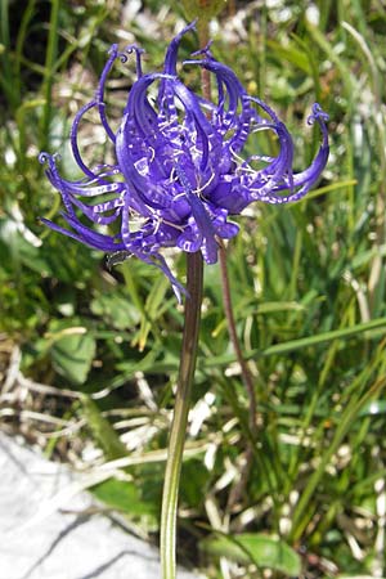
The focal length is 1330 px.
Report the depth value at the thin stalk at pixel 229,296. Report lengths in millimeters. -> 159
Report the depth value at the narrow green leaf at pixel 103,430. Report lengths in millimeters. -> 188
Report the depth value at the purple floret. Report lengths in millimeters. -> 132
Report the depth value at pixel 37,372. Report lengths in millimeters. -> 214
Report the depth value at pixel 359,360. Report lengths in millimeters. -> 196
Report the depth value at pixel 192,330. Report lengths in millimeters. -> 137
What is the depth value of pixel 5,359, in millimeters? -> 219
